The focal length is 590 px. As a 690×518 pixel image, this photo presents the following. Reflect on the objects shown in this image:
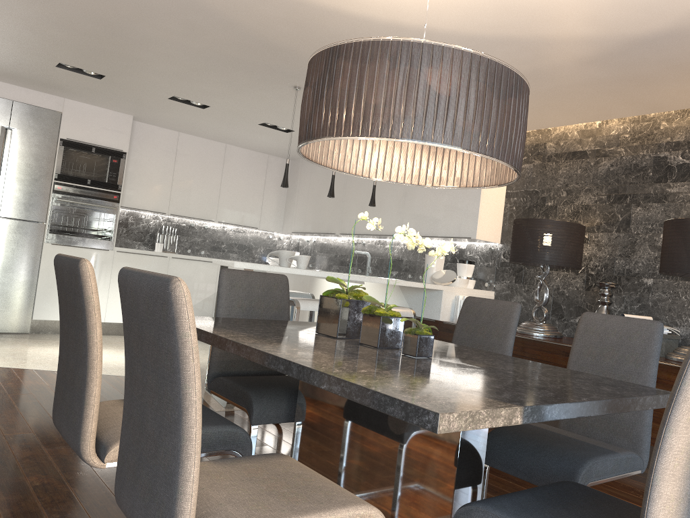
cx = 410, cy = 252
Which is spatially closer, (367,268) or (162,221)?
(367,268)

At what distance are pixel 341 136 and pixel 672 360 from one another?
9.99 feet

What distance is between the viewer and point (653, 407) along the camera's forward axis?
172 centimetres

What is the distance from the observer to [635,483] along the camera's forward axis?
3.41 meters

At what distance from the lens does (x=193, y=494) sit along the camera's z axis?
1090 millimetres

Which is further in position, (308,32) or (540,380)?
(308,32)

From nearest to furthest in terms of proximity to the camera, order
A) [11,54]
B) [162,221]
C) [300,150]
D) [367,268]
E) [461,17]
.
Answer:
[300,150] < [461,17] < [11,54] < [367,268] < [162,221]

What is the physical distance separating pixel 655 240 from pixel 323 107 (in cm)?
353

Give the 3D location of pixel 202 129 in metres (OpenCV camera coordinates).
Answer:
(-2.47, -1.46, 7.04)

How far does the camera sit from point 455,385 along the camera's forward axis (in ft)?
4.88

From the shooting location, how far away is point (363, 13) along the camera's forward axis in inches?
134

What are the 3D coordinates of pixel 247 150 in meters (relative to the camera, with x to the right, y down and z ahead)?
(-2.17, -1.37, 7.92)

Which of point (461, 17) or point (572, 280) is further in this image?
point (572, 280)

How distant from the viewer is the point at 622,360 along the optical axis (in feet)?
7.77

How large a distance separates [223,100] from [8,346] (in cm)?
296

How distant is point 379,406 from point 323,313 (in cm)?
106

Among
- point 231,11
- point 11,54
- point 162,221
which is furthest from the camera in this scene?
point 162,221

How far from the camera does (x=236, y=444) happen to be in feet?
6.18

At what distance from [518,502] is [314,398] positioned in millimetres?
1028

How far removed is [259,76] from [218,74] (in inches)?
14.3

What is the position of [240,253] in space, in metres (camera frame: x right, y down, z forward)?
(-2.36, 0.01, 8.27)

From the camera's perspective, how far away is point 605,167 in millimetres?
5014

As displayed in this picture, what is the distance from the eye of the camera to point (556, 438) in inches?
86.5
